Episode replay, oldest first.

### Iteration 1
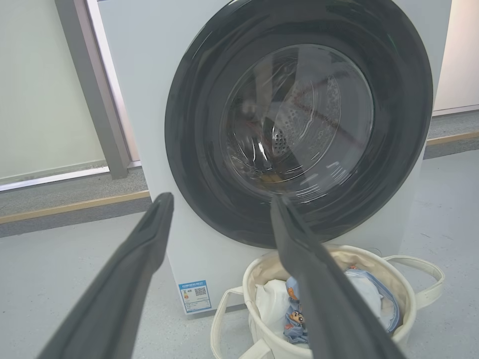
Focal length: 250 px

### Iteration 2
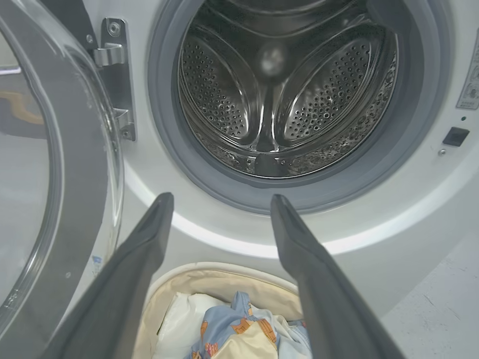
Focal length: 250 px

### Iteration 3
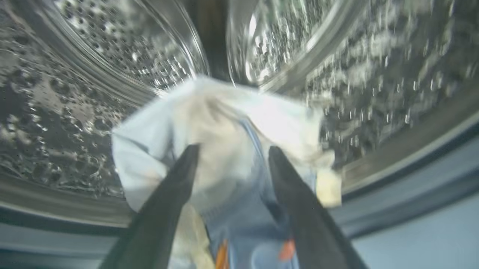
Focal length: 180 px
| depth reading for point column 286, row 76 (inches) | 13.6 |
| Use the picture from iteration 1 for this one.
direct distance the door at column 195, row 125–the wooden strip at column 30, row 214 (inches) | 50.6 |
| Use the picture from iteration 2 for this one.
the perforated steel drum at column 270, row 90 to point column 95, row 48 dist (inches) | 17.6 |
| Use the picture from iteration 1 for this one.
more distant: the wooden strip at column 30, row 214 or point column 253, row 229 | wooden strip at column 30, row 214 |
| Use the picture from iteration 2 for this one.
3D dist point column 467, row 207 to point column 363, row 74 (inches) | 14.5 |
